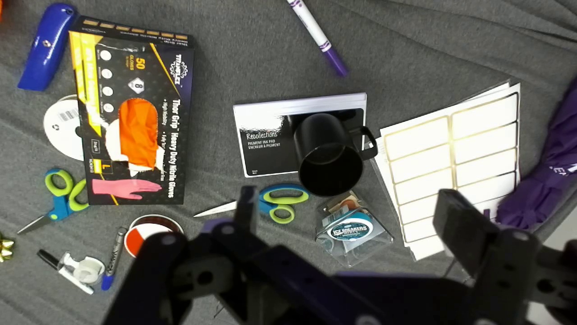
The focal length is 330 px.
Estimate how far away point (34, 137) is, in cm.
49.9
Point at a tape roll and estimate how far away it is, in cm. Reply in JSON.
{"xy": [61, 116], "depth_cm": 46.2}
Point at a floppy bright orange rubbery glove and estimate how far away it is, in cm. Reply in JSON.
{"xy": [137, 112], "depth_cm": 40.6}
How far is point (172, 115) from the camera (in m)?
0.42
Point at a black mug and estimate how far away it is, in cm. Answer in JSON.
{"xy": [329, 156], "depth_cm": 48.7}
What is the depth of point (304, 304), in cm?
7.6
